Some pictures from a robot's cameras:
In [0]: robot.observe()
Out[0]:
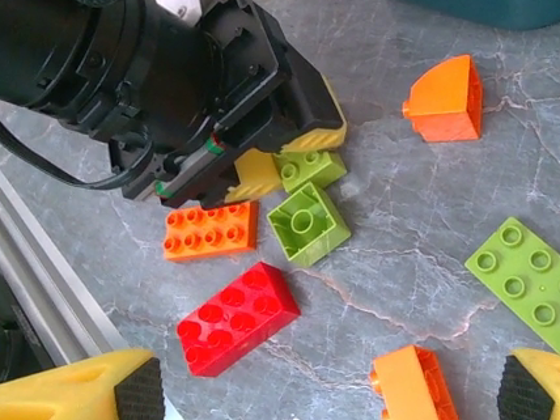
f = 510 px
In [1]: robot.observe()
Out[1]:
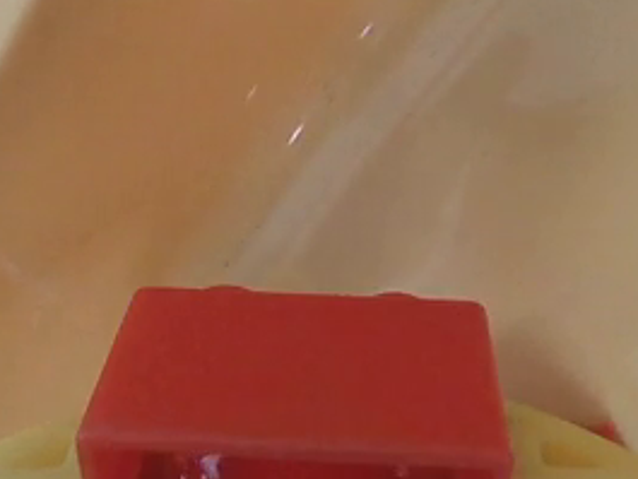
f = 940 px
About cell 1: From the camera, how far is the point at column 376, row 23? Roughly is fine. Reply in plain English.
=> The point at column 376, row 23 sits 12 centimeters from the camera.
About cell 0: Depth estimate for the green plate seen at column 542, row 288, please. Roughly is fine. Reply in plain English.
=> The z-distance from the camera to the green plate seen at column 542, row 288 is 21 centimeters.
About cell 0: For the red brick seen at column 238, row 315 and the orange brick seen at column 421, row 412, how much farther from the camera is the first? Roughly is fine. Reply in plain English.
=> The red brick seen at column 238, row 315 sits deeper in the scene than the orange brick seen at column 421, row 412, by 7 centimeters.
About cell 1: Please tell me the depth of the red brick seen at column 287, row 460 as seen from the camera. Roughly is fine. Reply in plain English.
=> The scene depth at the red brick seen at column 287, row 460 is 7 centimeters.
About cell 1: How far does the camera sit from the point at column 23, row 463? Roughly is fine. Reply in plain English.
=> Looking through the camera, the point at column 23, row 463 is about 8 centimeters away.
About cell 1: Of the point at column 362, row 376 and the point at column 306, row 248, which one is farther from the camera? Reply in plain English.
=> Between the point at column 306, row 248 and the point at column 362, row 376, the greater distance from the camera belongs to the point at column 306, row 248.
